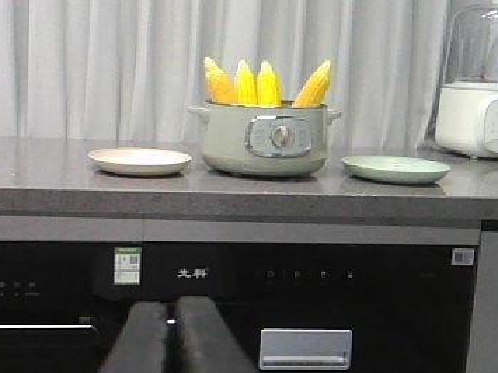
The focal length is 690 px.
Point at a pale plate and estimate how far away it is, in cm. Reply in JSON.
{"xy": [376, 167], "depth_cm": 138.4}
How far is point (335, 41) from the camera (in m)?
1.76
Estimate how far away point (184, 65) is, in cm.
172.4
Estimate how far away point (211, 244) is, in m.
1.17
